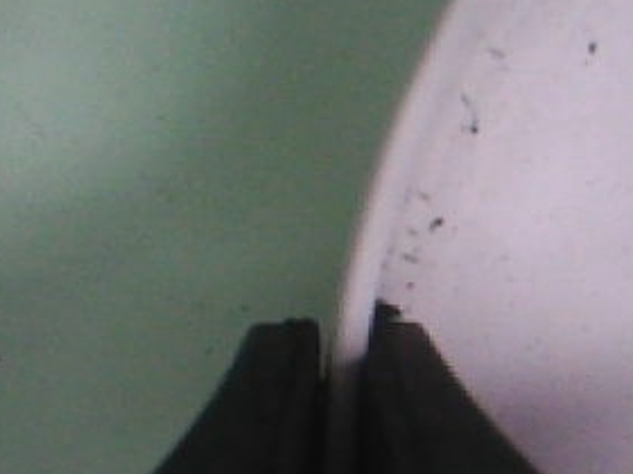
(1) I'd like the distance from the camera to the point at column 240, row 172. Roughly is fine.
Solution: about 20 centimetres
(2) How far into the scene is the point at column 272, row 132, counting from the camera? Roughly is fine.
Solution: about 21 centimetres
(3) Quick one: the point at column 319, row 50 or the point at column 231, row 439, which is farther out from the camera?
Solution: the point at column 319, row 50
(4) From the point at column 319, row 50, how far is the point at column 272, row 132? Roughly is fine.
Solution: about 2 centimetres
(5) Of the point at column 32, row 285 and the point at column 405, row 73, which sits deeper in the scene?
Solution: the point at column 405, row 73
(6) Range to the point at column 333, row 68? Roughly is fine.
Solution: about 21 centimetres
